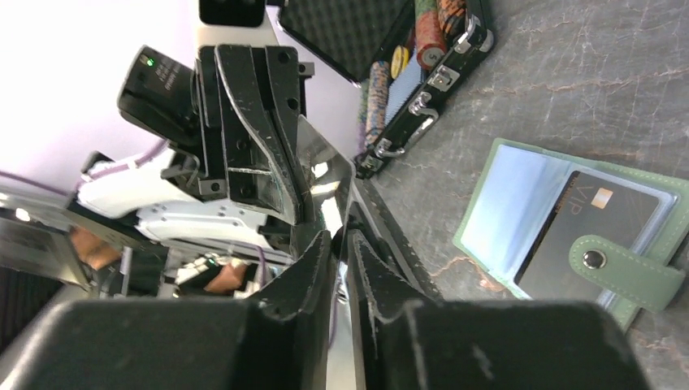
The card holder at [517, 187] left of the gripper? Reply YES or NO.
NO.
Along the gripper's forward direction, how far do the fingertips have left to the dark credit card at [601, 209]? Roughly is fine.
4 cm or so.
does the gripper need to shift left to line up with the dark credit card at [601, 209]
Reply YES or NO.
NO.
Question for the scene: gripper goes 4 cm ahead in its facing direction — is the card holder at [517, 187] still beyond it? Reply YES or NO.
YES.
